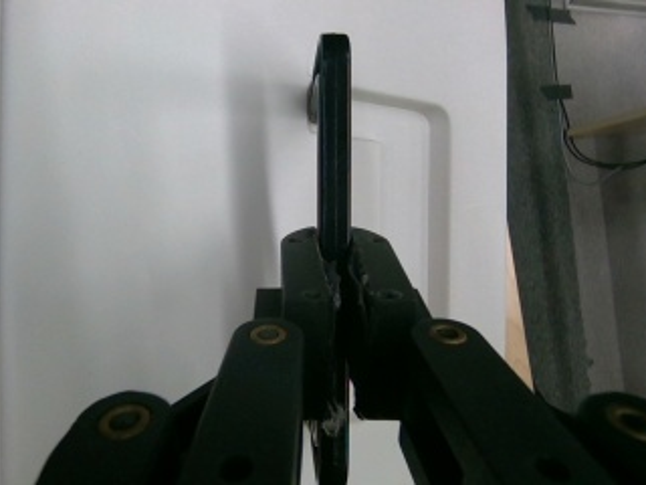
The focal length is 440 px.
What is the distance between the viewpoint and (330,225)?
101mm

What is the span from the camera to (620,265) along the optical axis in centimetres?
158.3

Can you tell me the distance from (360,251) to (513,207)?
1.393m

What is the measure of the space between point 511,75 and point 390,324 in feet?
4.951

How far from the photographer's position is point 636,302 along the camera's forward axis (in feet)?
5.302

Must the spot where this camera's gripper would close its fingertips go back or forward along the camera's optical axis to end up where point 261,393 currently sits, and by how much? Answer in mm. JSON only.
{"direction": "back", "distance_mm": 54}

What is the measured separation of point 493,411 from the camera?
57mm

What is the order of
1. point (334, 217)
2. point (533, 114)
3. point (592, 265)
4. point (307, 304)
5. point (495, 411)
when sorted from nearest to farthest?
point (495, 411)
point (307, 304)
point (334, 217)
point (533, 114)
point (592, 265)

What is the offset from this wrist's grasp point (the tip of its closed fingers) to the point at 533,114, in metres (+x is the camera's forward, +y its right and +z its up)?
(1.300, 0.657, 0.409)

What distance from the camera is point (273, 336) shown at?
0.073 metres

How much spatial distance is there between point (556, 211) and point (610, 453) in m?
1.565

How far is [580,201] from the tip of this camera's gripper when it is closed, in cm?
162.9

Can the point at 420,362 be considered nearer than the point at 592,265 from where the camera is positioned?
Yes

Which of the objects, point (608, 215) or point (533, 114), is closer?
point (533, 114)

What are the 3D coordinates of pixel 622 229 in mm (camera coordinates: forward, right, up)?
(1591, 1044, 46)

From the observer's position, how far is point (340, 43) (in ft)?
0.315

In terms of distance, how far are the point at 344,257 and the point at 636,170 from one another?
6.275 feet

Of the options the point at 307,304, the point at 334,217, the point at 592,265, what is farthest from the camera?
the point at 592,265

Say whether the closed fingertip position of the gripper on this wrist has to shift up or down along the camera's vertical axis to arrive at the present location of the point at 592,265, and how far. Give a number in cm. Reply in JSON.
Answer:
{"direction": "down", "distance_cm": 7.1}

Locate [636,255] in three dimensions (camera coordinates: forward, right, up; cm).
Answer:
(162.2, 111.3, -4.7)

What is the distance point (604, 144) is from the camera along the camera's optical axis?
155.9 centimetres

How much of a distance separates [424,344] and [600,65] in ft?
6.149

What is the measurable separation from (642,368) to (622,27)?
4.001 feet

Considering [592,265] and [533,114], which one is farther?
[592,265]

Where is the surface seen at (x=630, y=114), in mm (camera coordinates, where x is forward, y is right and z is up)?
(1322, 890, 372)

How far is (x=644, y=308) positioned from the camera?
1.638 meters

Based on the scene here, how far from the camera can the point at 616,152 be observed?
158.6 cm
